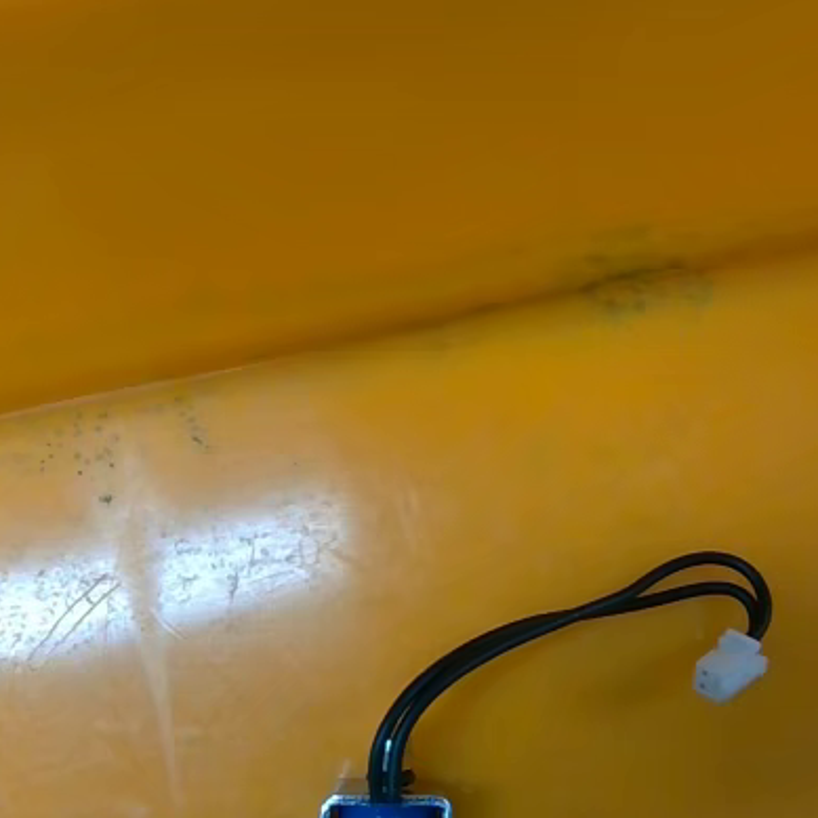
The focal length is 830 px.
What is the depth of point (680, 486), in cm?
11.3
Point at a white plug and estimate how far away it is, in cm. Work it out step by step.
Pixel: (734, 661)
Edge pixels: (701, 695), (756, 640)
Size in pixels = sqrt((756 - 701)^2 + (695 - 640)^2) = 78 px
True size ≈ 1.0 cm
Depth = focal length * true size / size in pixels = 830 * 1.0 / 78 = 10.6 cm
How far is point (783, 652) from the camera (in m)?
0.108
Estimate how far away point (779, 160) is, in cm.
9.6
